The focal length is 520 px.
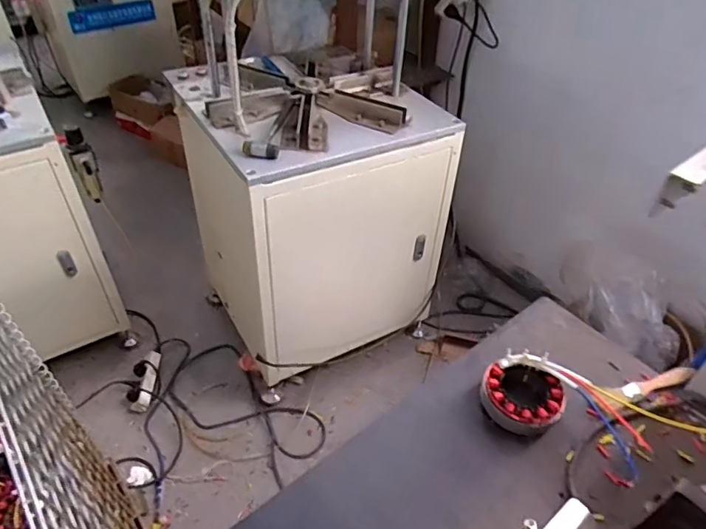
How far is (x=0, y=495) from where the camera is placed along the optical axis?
85.7 centimetres

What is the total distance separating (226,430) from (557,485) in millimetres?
1076

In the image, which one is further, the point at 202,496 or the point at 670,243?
the point at 670,243

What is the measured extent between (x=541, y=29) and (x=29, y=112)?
1384 millimetres

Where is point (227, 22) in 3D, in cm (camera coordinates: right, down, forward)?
(-23.6, -45.5, 98.7)

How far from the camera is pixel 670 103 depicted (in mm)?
1484

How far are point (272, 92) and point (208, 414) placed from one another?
0.87 m

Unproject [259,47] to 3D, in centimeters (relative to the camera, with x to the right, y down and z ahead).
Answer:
(-30.4, -70.6, 170.9)

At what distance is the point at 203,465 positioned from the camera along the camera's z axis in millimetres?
1368

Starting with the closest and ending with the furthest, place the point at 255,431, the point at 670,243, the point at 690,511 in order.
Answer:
1. the point at 690,511
2. the point at 255,431
3. the point at 670,243

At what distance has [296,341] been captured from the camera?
4.544 ft

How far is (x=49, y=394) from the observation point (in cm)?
100.1

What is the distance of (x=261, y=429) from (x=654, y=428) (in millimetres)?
1069

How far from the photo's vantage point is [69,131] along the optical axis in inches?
46.77

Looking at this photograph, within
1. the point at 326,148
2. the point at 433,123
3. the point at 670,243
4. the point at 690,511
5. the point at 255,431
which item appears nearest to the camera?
the point at 690,511

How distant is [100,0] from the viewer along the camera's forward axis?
2232 millimetres

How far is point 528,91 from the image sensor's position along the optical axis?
1.66 m

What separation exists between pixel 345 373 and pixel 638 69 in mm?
1219

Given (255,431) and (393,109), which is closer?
(393,109)

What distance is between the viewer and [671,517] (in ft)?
1.35

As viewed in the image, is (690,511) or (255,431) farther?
(255,431)

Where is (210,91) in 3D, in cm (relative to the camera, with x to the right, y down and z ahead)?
(-34.9, -42.3, 128.7)

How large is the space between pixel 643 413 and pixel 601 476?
9.8cm
